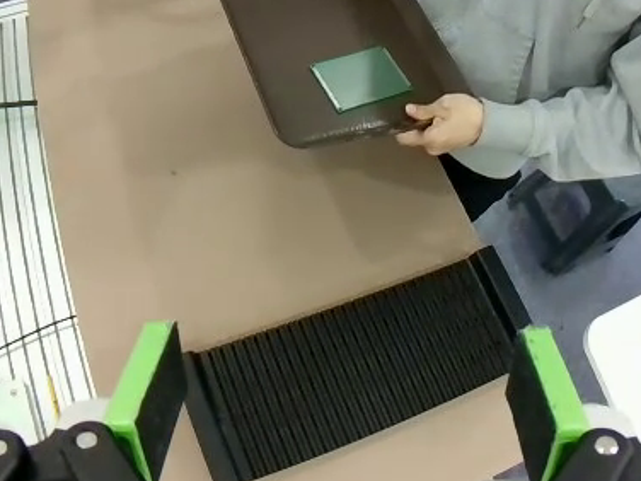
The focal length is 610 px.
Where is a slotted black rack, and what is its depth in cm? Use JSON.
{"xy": [282, 394], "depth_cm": 73.9}
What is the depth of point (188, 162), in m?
0.900
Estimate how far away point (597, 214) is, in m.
1.673
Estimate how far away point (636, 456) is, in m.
0.094
